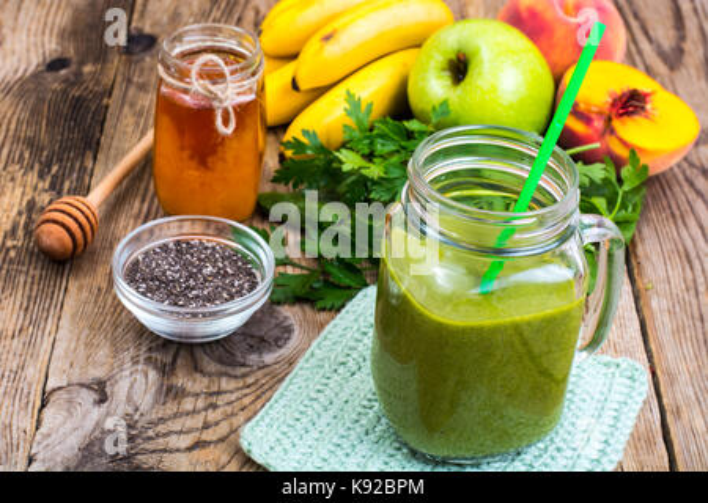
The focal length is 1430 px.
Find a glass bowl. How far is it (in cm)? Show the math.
Pixel: (194, 316)
Opposite edges: (114, 280), (272, 275)
Size in the image = √((272 − 114)² + (280 − 275)²) = 158 px
Actual size ≈ 7.7 cm
Distance from the camera = focal length × actual size ÷ size in the image = 1430 × 7.7 ÷ 158 = 69.7 cm
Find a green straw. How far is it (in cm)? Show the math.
Pixel: (546, 148)
Opposite edges: (483, 293), (600, 22)
Size in the image = √((600 − 483)² + (293 − 22)²) = 295 px
Actual size ≈ 11.7 cm
Distance from the camera = focal length × actual size ÷ size in the image = 1430 × 11.7 ÷ 295 = 56.7 cm
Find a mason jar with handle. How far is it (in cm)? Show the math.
Pixel: (472, 330)
Opposite edges: (463, 459), (513, 129)
Size in the image = √((513 − 463)² + (459 − 129)²) = 334 px
Actual size ≈ 14.0 cm
Distance from the camera = focal length × actual size ÷ size in the image = 1430 × 14.0 ÷ 334 = 59.9 cm
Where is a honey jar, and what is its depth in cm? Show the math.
Pixel: (210, 121)
Opposite edges: (206, 214), (213, 24)
Size in the image = √((213 − 206)² + (214 − 24)²) = 190 px
Actual size ≈ 9.9 cm
Distance from the camera = focal length × actual size ÷ size in the image = 1430 × 9.9 ÷ 190 = 74.5 cm
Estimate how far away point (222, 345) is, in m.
0.70
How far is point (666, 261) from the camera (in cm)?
77.0
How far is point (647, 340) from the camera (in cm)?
71.9
